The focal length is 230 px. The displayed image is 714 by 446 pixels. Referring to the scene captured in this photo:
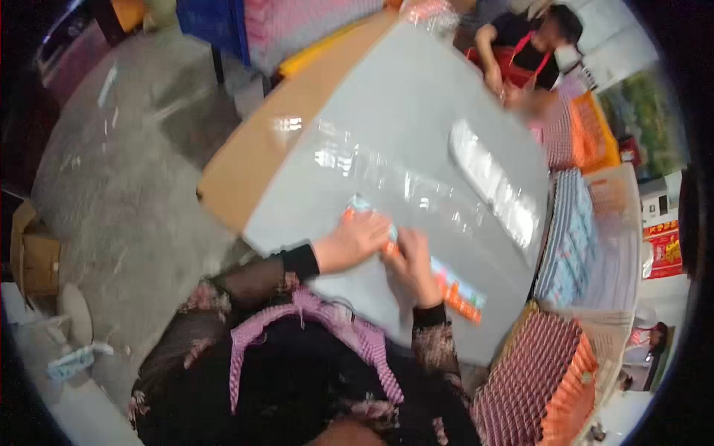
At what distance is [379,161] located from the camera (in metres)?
0.500

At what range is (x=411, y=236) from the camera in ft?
1.461

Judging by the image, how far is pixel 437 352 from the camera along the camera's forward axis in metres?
0.354

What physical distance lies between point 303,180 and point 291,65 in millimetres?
341

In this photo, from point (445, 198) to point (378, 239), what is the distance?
0.780 ft

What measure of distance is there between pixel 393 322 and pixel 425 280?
0.465ft

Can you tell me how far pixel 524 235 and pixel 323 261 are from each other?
635 millimetres

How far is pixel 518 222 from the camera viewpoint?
1.912ft

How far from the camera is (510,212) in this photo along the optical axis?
0.589 m

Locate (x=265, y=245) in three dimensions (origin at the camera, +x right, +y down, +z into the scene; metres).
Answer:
(-0.148, 0.044, 0.398)

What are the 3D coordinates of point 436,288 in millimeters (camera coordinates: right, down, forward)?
(176, 131, 413)

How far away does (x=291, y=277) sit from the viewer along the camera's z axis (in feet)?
1.223

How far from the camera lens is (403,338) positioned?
479 millimetres

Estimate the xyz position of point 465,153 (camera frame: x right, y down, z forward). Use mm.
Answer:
(336, -193, 570)

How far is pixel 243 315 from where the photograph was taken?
324mm

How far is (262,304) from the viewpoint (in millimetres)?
341

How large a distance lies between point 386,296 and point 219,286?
34.1 centimetres
